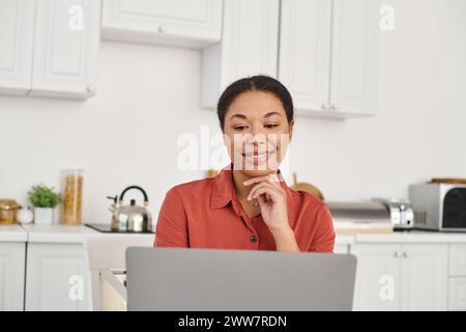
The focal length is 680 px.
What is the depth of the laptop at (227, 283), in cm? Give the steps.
Edges: (127, 278), (355, 278)
True span ≈ 24.7 cm
Span in pixels = 355 − 127 = 228 px
Distance from the camera = focal length × true span ÷ span in pixels = 680 × 24.7 ÷ 228 = 73.7 cm
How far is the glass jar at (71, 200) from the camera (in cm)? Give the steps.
Edges: (72, 169), (70, 225)
True span ≈ 28.9 cm
Span in pixels = √((72 − 70)² + (225 − 169)²) = 56 px
Distance from the camera = focal length × true span ÷ span in pixels = 680 × 28.9 ÷ 56 = 350.9 cm
